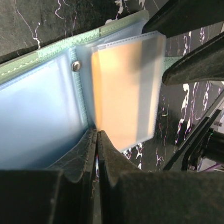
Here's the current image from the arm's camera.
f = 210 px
| fingertip-to-small metal snap stud at (76,65) distance | 2 inches. |
